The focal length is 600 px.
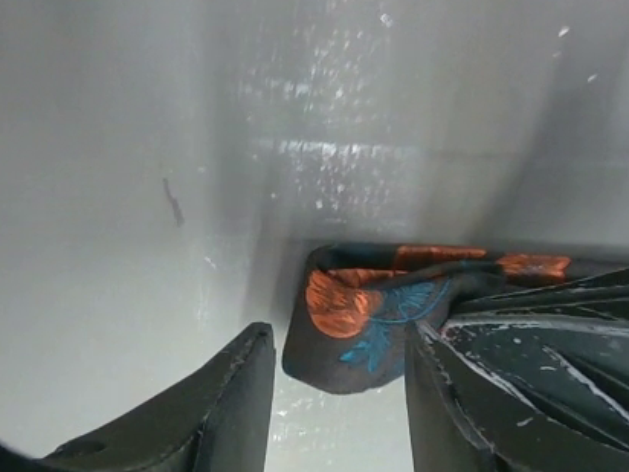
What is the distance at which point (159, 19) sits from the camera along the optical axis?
0.476ft

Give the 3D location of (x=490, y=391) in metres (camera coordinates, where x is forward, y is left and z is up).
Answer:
(0.096, -0.029, -0.025)

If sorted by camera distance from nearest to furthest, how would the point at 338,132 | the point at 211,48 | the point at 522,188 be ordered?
the point at 211,48 < the point at 338,132 < the point at 522,188

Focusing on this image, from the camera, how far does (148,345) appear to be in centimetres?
18.1

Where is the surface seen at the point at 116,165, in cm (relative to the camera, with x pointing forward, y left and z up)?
(15.6, 5.1, 1.8)

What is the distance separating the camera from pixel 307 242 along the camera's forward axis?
0.185 meters

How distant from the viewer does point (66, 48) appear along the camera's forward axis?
14.1 centimetres

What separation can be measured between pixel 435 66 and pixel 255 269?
8.0 cm

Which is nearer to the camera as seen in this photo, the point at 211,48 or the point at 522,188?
the point at 211,48

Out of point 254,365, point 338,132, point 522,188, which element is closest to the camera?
point 254,365

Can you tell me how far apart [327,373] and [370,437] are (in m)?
0.075

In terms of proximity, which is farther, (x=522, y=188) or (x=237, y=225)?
(x=522, y=188)

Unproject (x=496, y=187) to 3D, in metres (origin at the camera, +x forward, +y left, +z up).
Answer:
(0.201, -0.062, 0.016)

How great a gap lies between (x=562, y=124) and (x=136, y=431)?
0.567ft

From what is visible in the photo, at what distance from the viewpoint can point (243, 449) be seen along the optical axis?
102mm

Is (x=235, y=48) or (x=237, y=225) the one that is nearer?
(x=235, y=48)

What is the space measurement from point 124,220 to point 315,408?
3.94 inches

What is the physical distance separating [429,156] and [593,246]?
0.089 meters

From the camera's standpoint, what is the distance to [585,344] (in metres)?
0.169

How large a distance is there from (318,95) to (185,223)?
2.02 inches

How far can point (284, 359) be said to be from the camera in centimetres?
17.9

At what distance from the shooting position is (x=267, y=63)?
6.23 inches

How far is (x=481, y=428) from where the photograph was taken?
8.0 centimetres
